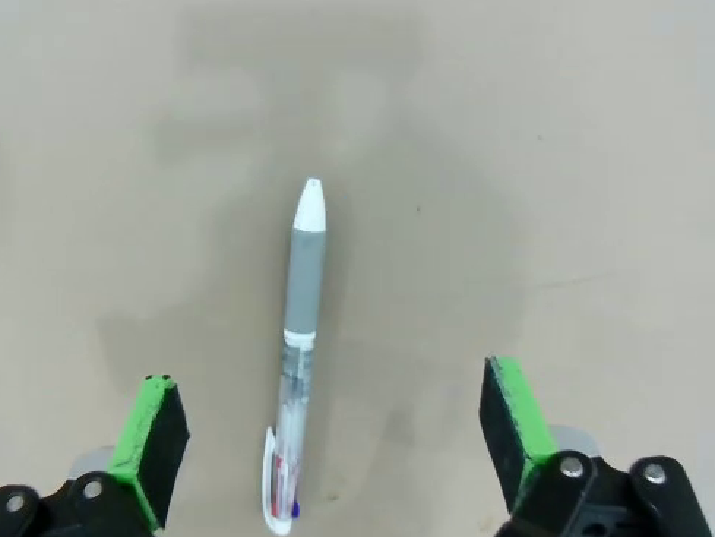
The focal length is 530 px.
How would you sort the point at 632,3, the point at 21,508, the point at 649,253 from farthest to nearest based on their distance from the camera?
the point at 649,253, the point at 632,3, the point at 21,508

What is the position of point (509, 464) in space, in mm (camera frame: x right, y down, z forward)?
(35, 44, 111)

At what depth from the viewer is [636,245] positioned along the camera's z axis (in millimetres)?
198

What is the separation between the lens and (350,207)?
17.5 centimetres

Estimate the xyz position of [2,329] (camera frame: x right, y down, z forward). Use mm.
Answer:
(-132, 24, 166)

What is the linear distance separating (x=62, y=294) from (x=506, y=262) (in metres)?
0.16

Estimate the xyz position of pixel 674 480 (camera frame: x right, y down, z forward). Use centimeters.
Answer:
(6.2, 4.1, 8.5)

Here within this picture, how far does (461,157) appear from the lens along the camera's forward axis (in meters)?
0.18

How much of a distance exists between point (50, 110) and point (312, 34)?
3.54 inches

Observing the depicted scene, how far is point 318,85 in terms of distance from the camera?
16.2 centimetres

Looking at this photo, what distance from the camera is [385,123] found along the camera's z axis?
16.8cm

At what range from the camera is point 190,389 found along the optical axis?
184 millimetres

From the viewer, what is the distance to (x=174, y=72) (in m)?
0.15

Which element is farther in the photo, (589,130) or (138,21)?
(589,130)

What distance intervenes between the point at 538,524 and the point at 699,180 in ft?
0.60

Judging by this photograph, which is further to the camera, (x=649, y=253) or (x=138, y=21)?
(x=649, y=253)

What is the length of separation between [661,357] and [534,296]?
84mm

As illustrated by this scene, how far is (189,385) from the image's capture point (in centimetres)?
18.3

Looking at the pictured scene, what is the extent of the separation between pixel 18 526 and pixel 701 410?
29.3 cm

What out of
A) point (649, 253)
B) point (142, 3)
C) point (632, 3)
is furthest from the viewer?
point (649, 253)

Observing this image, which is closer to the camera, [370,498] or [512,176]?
[512,176]

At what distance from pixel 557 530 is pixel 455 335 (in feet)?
0.39

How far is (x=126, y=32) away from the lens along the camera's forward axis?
146mm
